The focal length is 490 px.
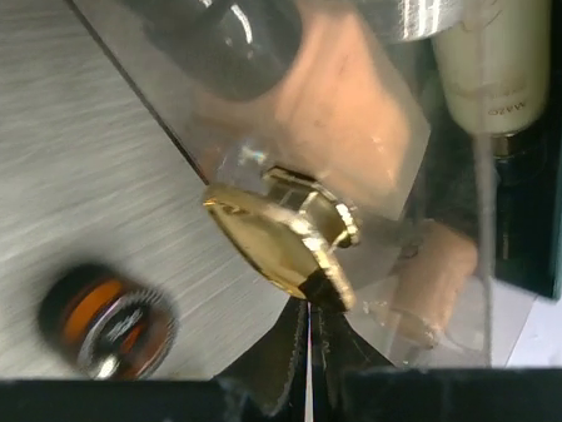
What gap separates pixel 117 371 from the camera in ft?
0.640

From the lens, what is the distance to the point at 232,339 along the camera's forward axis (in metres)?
0.306

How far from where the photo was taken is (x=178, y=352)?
270mm

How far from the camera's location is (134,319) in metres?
0.201

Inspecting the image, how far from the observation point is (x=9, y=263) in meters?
0.183

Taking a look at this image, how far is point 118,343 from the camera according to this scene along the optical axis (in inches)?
7.72

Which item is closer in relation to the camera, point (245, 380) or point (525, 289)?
point (245, 380)

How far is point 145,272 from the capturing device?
0.235 meters

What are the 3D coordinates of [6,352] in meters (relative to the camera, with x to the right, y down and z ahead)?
(-0.103, 0.054, 0.192)

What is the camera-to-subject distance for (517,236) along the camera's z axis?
0.207m

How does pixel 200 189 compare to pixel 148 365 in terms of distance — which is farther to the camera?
pixel 200 189

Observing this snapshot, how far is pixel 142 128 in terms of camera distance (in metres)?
0.211

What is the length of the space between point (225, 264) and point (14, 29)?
0.155 metres

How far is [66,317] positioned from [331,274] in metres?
0.125

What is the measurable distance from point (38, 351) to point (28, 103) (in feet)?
0.320

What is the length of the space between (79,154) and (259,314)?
170 millimetres

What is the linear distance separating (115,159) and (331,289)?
4.93 inches

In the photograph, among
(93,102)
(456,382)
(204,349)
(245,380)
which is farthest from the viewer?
(204,349)

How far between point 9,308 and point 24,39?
0.312 ft

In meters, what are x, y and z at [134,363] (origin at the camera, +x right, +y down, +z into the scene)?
(-0.058, 0.061, 0.200)

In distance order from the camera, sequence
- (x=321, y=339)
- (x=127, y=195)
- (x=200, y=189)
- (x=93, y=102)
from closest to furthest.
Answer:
(x=321, y=339) < (x=93, y=102) < (x=127, y=195) < (x=200, y=189)

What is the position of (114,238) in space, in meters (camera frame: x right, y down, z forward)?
(-0.071, 0.012, 0.216)
